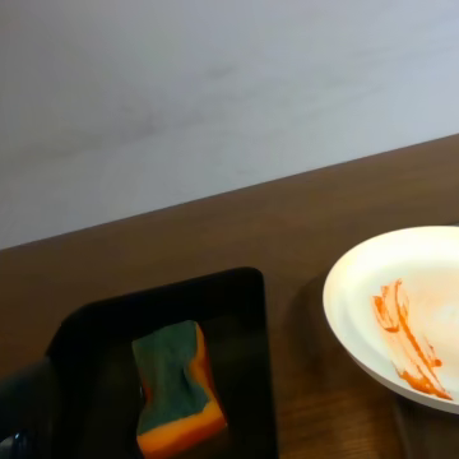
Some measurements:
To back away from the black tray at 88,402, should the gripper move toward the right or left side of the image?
right
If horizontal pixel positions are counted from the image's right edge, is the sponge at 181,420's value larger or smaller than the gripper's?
larger
